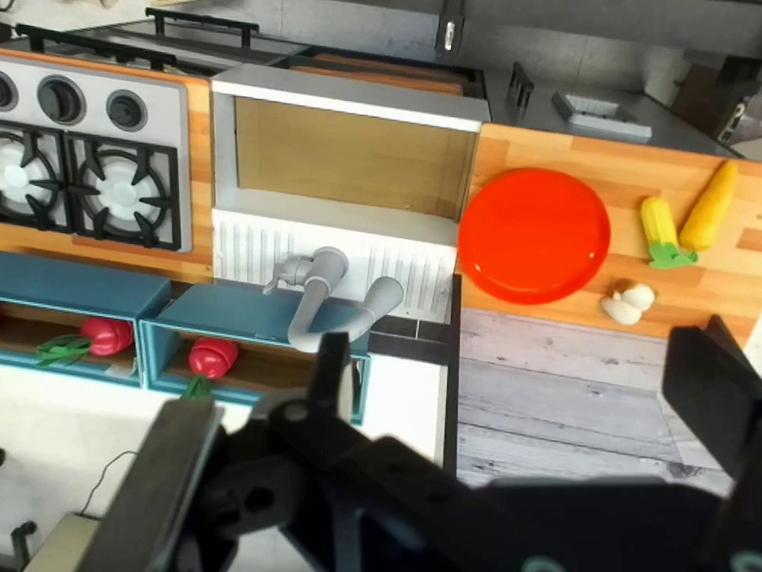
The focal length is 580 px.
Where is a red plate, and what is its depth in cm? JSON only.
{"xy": [534, 234], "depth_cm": 71.0}
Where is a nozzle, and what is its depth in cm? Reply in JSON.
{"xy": [382, 299], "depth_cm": 71.5}
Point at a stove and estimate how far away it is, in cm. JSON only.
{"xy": [67, 152], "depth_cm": 72.8}
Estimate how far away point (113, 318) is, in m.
0.695
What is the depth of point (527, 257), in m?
0.725
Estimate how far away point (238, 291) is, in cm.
77.5
